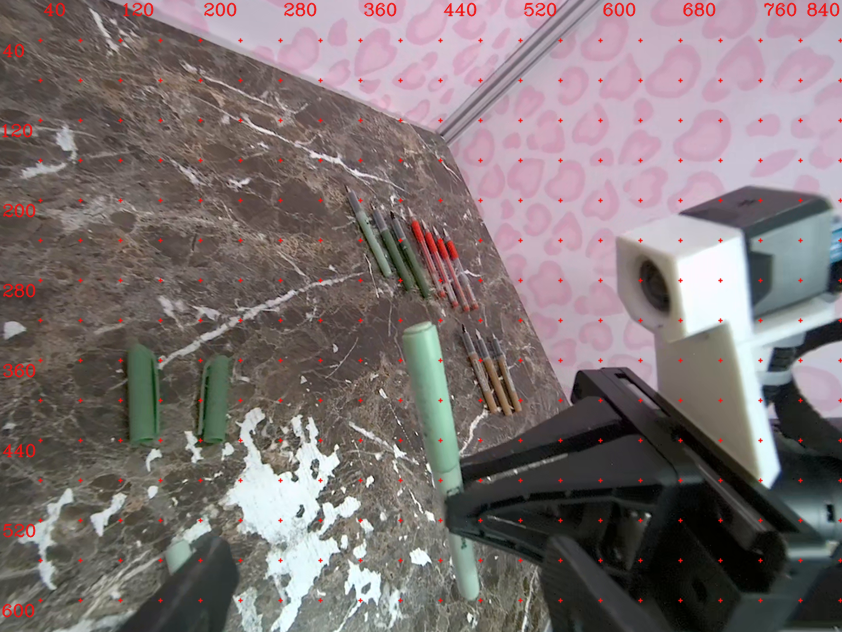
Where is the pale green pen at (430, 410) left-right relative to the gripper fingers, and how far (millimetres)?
Right: 19 mm.
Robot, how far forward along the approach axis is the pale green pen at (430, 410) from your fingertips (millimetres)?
Approx. 64 mm.
